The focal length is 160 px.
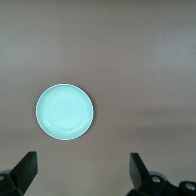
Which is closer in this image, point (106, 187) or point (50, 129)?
point (50, 129)

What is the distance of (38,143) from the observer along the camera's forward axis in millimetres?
586

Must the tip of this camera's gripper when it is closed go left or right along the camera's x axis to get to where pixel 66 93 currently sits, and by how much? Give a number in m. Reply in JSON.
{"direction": "left", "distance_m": 0.099}

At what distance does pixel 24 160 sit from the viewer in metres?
0.13

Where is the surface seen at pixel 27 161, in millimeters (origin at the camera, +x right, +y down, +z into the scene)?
(-58, 52, 128)

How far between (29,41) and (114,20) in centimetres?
29.4

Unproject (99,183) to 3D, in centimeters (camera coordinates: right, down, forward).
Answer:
(0.4, 33.6, 61.6)

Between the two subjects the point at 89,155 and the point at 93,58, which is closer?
the point at 93,58

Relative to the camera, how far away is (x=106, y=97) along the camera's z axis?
565 mm

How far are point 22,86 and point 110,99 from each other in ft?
1.03

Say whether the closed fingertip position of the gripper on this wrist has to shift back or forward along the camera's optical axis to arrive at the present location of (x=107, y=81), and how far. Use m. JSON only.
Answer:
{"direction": "forward", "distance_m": 0.394}

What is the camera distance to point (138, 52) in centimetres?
54.5

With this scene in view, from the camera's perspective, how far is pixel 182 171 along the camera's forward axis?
2.014 ft

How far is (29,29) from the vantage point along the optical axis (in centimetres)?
52.5

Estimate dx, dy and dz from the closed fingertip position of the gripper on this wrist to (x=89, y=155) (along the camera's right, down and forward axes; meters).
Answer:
(-0.017, 0.157, 0.434)

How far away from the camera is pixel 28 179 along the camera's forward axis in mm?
129

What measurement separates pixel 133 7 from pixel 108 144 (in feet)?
1.60

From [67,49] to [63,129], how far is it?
28.4 centimetres

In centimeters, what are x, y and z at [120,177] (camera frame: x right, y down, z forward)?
(8.8, 30.8, 61.3)

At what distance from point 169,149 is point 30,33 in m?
0.65

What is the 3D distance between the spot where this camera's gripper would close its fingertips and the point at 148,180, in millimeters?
75

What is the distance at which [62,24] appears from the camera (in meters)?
0.53

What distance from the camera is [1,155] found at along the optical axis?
0.59 metres

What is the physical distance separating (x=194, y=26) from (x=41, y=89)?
57.1 cm
